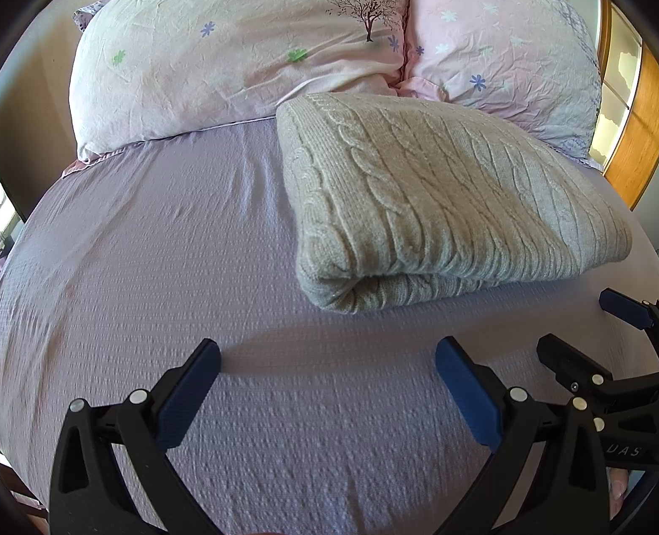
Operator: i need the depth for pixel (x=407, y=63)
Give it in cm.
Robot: 26.1 cm.
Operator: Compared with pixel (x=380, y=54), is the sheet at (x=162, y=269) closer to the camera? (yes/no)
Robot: Yes.
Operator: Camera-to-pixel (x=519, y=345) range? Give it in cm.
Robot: 11.1 cm.
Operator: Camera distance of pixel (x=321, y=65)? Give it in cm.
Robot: 23.2 cm.
